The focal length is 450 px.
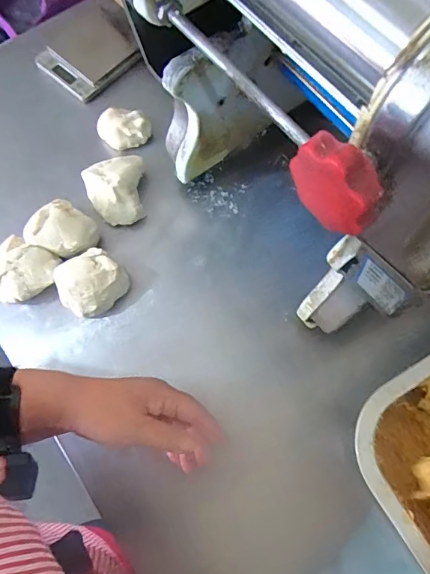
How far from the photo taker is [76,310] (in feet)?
1.59

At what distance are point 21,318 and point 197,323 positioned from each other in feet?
0.66

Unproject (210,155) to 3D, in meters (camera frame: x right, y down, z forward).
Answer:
(-0.006, -0.151, 0.514)

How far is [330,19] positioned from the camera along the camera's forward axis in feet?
1.54

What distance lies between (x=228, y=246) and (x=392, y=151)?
34.5 cm

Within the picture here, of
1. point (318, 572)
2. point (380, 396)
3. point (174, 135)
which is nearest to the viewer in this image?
point (380, 396)

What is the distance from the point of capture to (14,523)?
27.4cm

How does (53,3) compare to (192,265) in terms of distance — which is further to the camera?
(53,3)

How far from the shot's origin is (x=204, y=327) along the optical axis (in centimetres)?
52.4

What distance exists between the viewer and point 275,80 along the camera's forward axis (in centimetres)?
48.6

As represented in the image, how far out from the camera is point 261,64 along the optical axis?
456 millimetres

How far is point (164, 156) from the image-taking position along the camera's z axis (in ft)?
1.89

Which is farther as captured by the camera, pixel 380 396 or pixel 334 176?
pixel 380 396

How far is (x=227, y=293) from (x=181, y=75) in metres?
0.23

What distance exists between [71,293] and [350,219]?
0.35 meters

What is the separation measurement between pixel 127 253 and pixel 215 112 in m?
0.19

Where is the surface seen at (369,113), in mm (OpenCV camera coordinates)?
(66, -73, 190)

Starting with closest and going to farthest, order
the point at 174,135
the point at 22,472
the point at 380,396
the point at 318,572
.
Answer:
the point at 380,396 < the point at 22,472 < the point at 318,572 < the point at 174,135

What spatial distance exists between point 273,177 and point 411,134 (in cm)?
38.1

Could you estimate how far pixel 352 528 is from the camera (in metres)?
0.42

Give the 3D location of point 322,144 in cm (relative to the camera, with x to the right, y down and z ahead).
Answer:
(4.4, -5.9, 18.5)

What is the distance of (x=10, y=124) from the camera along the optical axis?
2.097ft

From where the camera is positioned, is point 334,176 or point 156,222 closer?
point 334,176
